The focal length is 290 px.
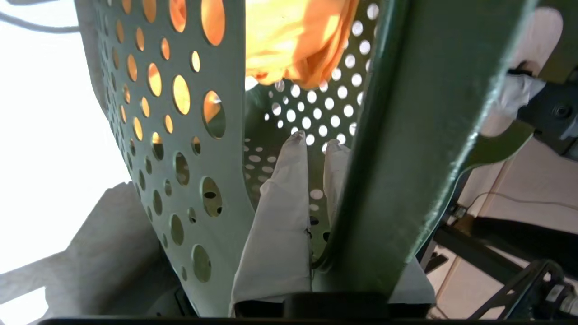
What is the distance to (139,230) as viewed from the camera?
43.2 cm

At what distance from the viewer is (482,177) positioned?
125.2cm

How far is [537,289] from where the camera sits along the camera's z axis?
0.471 m

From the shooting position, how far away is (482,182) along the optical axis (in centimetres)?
127.3

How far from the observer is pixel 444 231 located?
3.099 ft

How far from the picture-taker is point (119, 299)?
0.439 metres

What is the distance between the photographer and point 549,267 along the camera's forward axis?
488 mm

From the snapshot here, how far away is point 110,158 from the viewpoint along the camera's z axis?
1.210 ft
